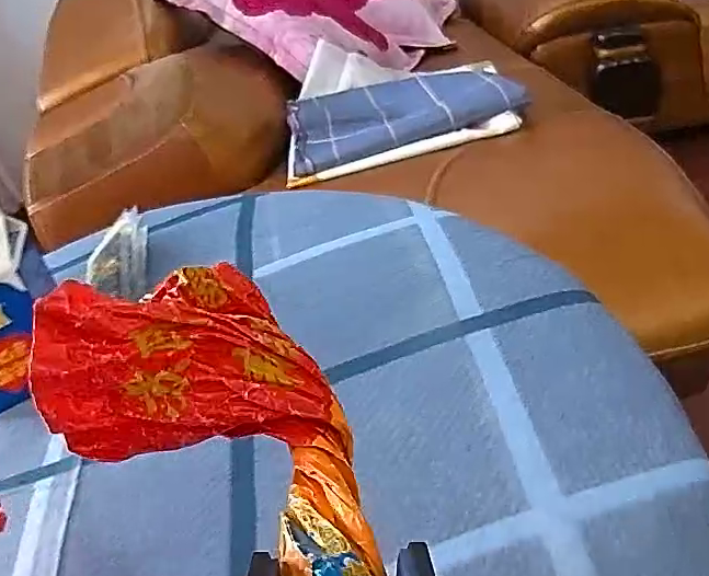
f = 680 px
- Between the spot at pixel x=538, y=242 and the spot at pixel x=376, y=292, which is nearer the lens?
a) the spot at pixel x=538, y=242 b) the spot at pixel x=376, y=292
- b) the spot at pixel x=376, y=292
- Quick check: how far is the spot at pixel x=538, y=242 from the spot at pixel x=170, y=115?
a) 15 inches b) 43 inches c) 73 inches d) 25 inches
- d) 25 inches
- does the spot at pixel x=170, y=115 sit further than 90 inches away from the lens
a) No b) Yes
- a) No
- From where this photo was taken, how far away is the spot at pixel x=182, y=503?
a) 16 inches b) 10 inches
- b) 10 inches
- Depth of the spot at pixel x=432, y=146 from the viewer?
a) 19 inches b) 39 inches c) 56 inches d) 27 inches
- b) 39 inches
